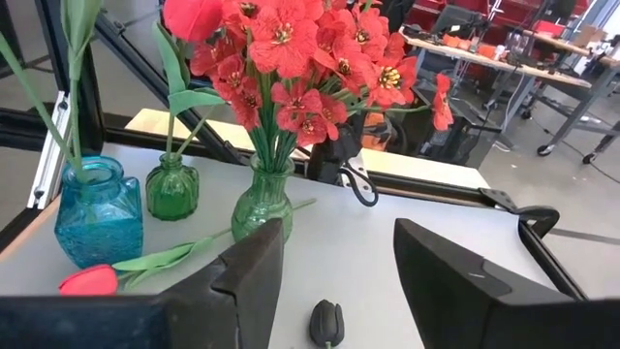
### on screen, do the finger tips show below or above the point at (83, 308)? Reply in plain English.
The finger tips appear above the point at (83, 308) in the image.

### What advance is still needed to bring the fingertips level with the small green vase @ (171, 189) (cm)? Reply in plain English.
For the fingertips to be even with the small green vase @ (171, 189), the arm must advance 26.6 centimetres.

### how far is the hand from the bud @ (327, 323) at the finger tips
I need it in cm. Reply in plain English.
The distance separating the bud @ (327, 323) from the fingertips is 24.6 centimetres.

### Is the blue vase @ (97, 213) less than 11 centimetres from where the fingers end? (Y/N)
N

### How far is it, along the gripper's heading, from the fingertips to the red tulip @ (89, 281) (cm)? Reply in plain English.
In the gripper's forward direction, the gap from the tips to the red tulip @ (89, 281) measures 14.1 centimetres.

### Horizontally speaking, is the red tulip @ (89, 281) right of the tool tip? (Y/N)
N

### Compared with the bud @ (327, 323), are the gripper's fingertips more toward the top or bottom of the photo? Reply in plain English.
The gripper's fingertips are nearer the top of the photo than the bud @ (327, 323).

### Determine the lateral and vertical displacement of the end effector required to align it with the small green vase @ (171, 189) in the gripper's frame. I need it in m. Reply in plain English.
To center the small green vase @ (171, 189) on the tool axis, the gripper moves 0.187 metres to the left and 0.098 metres down.

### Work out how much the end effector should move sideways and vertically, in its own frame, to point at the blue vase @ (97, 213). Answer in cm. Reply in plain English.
To center the blue vase @ (97, 213) on the tool axis, the gripper moves 20.4 centimetres to the left and 7.4 centimetres down.

